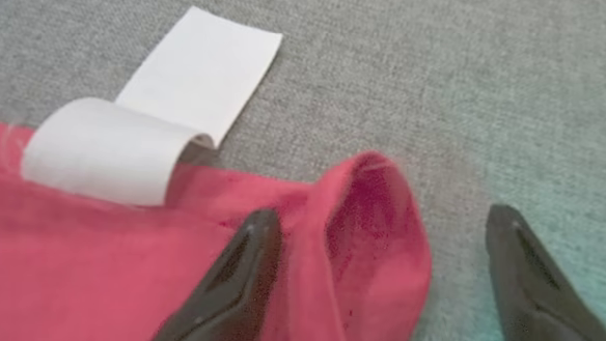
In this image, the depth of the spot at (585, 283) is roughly 9.8 centimetres.
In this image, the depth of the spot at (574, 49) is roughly 12.8 centimetres.
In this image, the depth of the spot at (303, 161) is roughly 11.2 centimetres.
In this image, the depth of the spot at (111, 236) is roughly 10.2 centimetres.
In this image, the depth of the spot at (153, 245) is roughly 10.1 centimetres.
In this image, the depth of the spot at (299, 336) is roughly 8.6 centimetres.
